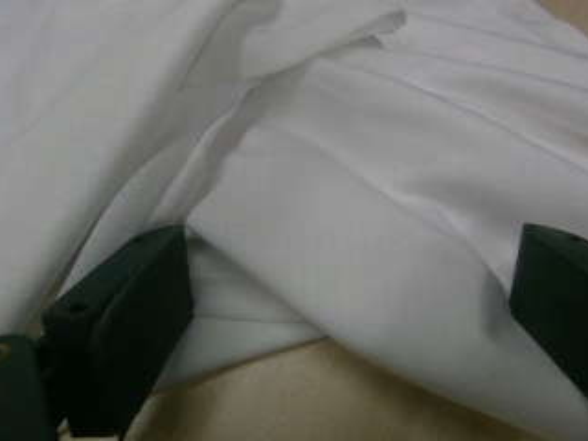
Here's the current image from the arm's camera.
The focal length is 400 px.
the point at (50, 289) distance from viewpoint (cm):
8.7
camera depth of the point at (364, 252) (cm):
9.0
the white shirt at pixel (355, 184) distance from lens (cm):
9.9
